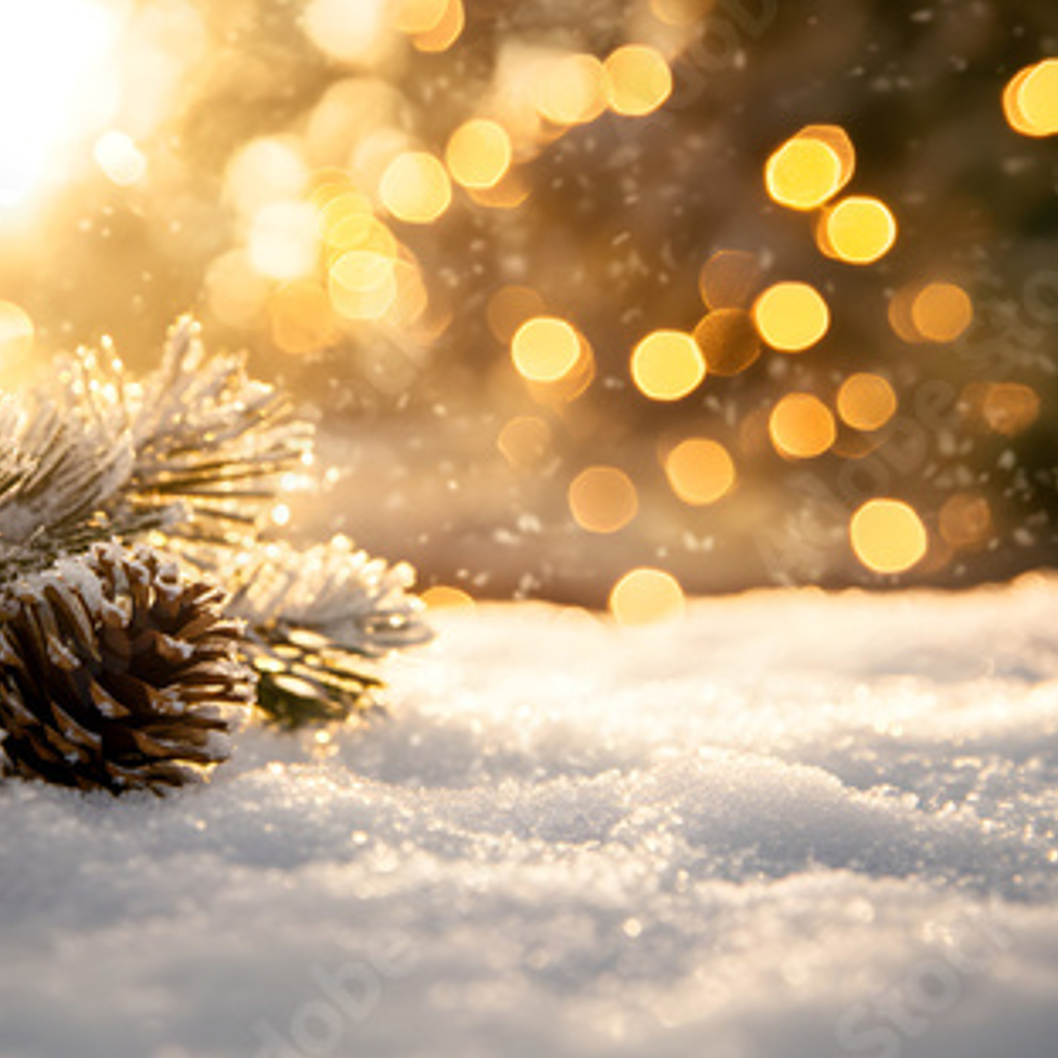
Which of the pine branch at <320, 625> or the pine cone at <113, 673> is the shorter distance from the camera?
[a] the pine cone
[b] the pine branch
[a]
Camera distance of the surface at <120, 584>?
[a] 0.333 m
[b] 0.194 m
[a]
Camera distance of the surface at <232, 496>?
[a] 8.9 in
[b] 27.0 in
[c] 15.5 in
[c]
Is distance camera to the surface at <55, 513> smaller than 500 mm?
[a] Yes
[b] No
[a]
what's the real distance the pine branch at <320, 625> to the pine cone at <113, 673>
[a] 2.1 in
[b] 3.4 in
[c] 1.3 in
[b]
